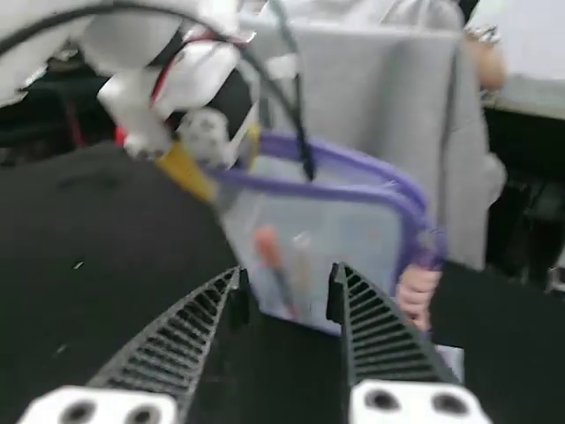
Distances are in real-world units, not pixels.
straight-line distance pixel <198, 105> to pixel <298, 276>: 15.2 centimetres
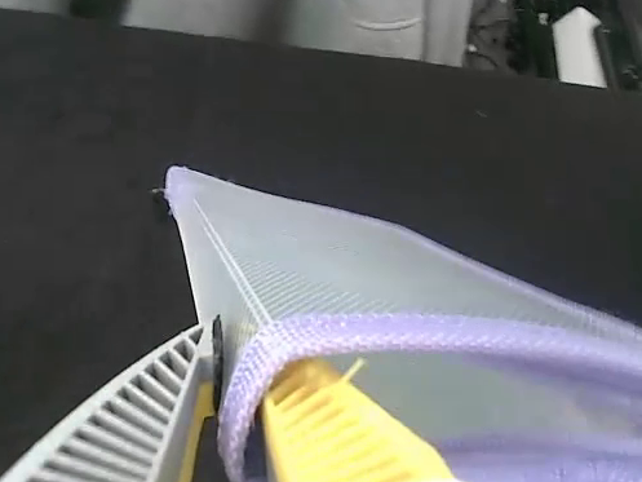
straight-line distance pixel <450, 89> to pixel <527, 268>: 17.1 centimetres
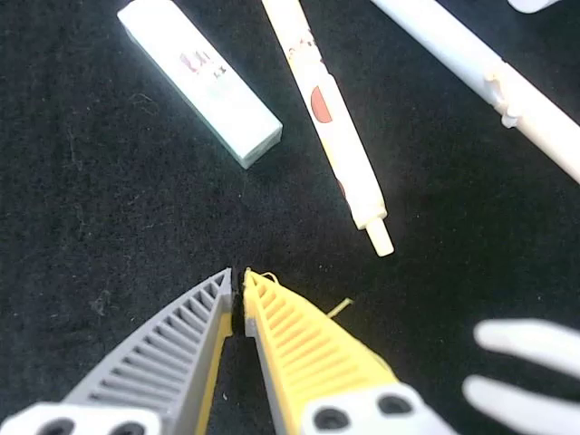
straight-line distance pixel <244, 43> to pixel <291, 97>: 3.2 centimetres
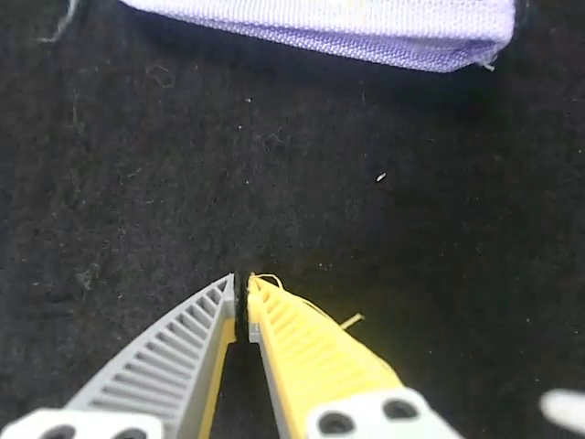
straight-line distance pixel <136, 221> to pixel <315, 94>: 8.5 centimetres
